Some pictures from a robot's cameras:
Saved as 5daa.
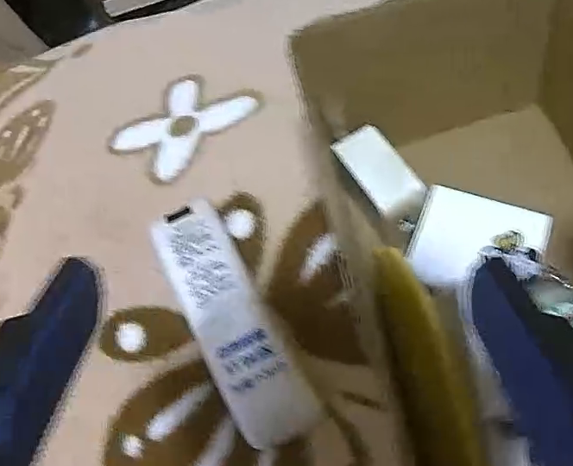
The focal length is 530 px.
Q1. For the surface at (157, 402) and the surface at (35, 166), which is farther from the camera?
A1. surface at (35, 166)

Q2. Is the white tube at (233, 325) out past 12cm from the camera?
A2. yes

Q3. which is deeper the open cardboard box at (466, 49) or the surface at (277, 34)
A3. surface at (277, 34)

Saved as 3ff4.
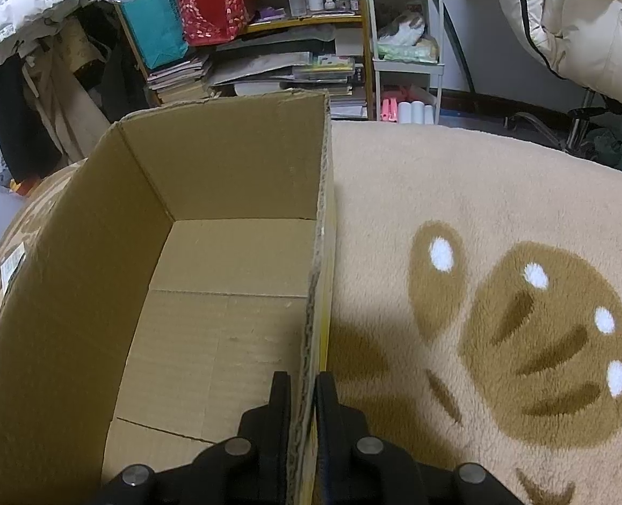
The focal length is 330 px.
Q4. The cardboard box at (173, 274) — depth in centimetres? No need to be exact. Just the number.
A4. 24

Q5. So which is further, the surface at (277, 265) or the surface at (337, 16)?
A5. surface at (337, 16)

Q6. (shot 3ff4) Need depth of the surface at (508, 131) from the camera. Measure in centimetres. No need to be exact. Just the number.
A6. 102

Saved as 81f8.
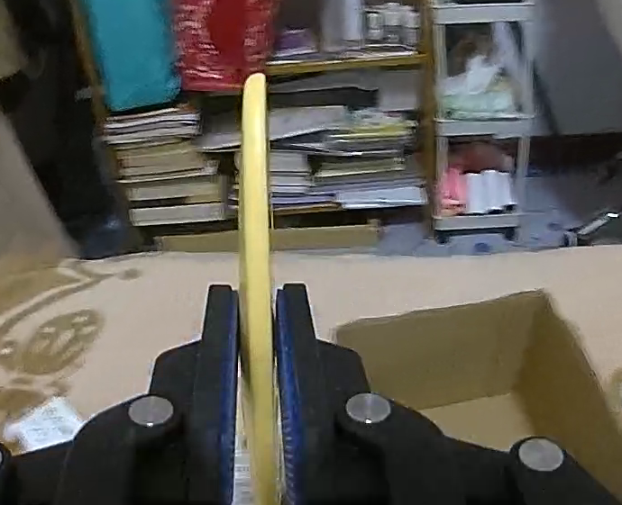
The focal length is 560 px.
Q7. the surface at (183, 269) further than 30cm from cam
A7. yes

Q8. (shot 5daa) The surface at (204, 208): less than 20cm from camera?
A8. no

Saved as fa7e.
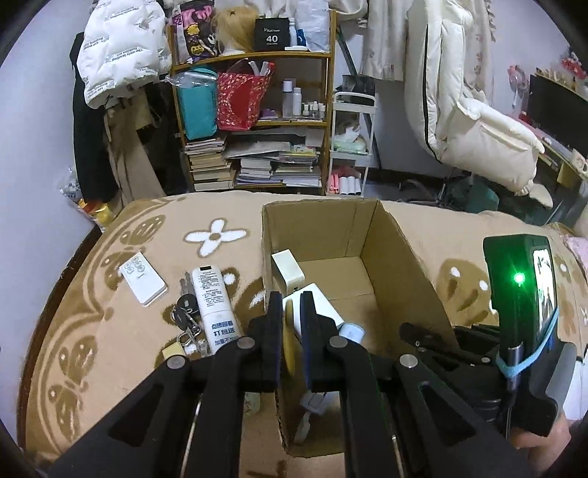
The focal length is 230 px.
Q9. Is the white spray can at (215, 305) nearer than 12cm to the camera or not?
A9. no

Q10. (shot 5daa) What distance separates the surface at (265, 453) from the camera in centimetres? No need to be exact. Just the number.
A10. 25

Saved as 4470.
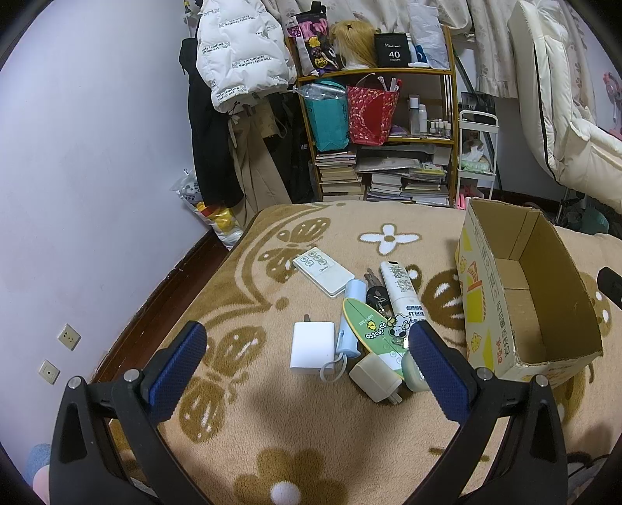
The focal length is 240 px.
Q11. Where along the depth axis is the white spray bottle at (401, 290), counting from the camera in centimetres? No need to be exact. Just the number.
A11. 31

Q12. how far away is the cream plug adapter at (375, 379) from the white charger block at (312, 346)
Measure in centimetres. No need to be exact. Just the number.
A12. 9

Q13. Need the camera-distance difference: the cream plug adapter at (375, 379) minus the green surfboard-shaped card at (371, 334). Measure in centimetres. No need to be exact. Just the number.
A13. -5

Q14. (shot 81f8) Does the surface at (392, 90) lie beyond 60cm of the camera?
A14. yes

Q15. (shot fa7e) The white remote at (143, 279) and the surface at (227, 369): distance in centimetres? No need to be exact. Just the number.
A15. 30

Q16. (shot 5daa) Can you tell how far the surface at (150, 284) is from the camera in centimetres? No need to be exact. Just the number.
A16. 31

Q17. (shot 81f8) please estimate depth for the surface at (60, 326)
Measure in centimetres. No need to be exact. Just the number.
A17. 53

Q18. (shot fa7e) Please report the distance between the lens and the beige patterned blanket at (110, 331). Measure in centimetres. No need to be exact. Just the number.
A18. 23

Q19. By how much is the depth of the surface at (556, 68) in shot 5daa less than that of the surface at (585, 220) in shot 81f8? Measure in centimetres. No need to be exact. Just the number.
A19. 96

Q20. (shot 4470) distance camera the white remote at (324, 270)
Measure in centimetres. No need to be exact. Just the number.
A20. 38

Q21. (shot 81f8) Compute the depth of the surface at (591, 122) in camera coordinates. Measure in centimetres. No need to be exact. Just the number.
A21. 138

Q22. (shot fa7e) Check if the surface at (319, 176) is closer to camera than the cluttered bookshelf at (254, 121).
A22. no

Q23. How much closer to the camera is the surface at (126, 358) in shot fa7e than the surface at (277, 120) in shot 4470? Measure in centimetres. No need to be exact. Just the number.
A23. 84

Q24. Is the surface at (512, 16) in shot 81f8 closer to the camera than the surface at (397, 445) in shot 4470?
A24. no

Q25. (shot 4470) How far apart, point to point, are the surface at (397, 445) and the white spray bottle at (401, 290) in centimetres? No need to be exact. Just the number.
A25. 20

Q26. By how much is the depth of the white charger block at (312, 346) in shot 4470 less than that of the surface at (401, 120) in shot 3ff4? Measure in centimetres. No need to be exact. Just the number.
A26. 69

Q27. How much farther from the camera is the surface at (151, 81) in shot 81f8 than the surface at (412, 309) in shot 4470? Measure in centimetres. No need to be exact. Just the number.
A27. 72

